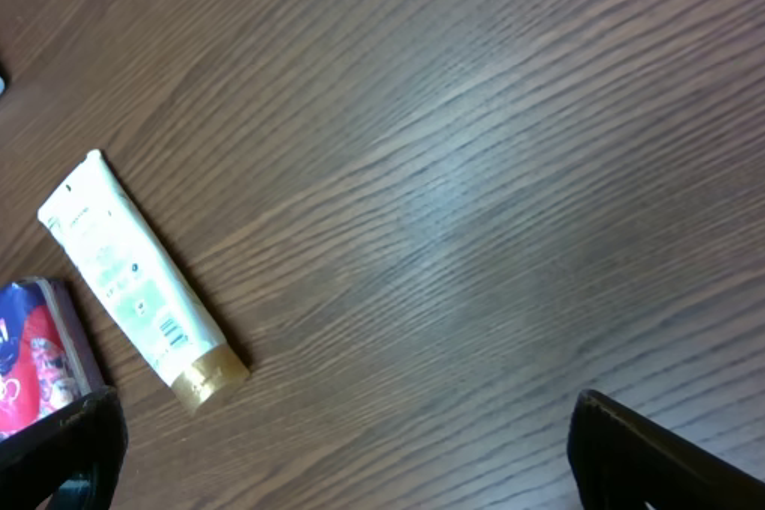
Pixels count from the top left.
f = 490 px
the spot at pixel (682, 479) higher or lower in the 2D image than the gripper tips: Lower.
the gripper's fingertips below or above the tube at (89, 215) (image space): Below.
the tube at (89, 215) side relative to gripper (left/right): Left.
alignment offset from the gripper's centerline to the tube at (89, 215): Left: 0.20 m and down: 0.07 m.
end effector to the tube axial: 0.27 m.
